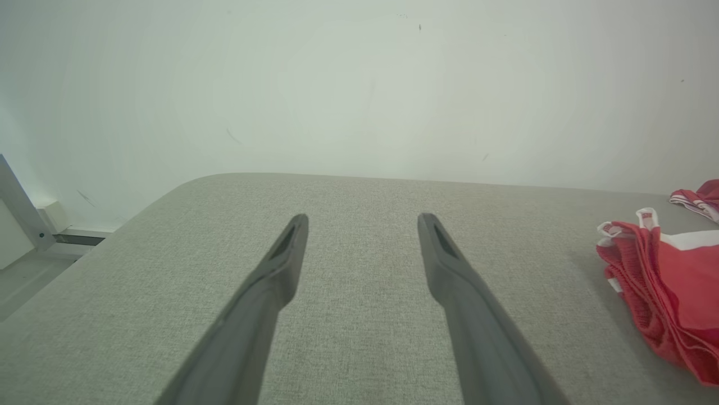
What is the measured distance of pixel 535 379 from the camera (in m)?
0.053

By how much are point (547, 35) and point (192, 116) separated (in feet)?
2.474

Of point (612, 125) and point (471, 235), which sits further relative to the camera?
point (612, 125)

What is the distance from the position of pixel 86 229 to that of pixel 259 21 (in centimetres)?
81.3

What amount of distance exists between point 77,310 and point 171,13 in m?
0.556

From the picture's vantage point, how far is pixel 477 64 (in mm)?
537

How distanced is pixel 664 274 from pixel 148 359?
0.413m

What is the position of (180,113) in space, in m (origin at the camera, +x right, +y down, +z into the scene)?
(-0.407, -0.188, 0.613)

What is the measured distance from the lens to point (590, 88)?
548 millimetres

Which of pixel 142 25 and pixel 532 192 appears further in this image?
pixel 142 25

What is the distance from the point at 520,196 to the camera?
1.408ft

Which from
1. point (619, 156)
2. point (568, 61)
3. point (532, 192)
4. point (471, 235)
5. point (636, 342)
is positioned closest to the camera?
point (636, 342)

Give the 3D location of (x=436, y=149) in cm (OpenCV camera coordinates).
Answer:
(17.3, -10.6, 62.5)

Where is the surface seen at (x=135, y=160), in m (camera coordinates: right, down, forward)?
(-0.565, -0.091, 0.674)

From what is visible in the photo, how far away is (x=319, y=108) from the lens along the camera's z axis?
0.592 m

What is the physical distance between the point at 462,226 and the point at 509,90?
38.2cm

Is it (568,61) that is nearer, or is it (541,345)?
(541,345)

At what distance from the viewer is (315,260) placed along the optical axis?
0.940ft

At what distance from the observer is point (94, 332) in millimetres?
214

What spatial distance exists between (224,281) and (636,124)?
83.7 centimetres

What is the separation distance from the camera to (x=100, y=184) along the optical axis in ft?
2.340

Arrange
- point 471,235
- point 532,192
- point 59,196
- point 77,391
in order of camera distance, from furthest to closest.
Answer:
point 59,196, point 532,192, point 471,235, point 77,391

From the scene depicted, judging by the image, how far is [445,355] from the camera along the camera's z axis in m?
0.206
